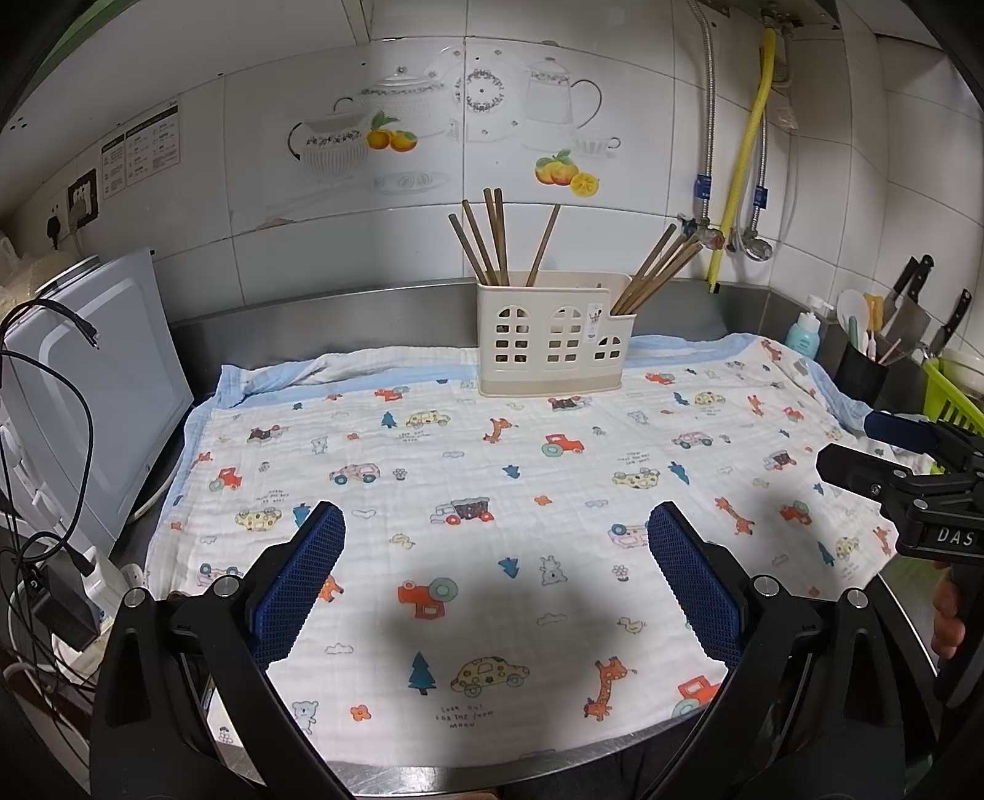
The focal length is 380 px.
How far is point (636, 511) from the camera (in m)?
0.32
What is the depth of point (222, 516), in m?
0.29
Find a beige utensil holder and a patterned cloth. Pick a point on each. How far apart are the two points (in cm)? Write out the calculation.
Beige utensil holder: at (548, 340), depth ≈ 43.5 cm
Patterned cloth: at (497, 612), depth ≈ 24.4 cm
Difference across the image ≈ 23.1 cm
Depth difference = 43.5 − 24.4 = 19.1 cm
Total distance = √(difference across the image² + depth difference²) = √(23.1² + 19.1²) = 30.0 cm
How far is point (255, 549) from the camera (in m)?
0.27
